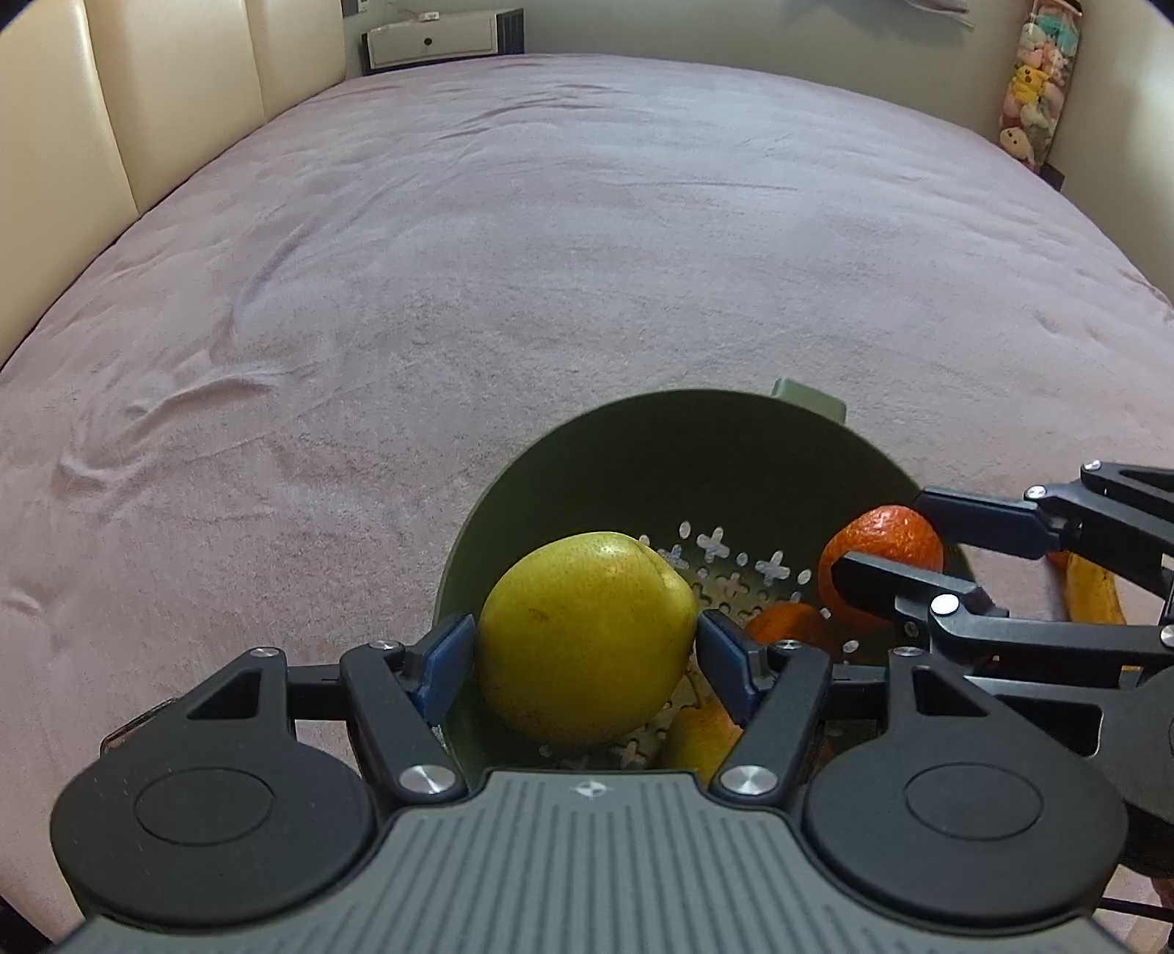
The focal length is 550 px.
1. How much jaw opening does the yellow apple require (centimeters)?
5.6 cm, roughly.
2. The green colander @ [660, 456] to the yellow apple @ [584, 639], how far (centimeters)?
Roughly 11.7 cm in a straight line.
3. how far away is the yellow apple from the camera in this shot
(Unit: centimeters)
12.9 cm.
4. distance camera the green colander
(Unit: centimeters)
It's roughly 23.1 cm from the lens.
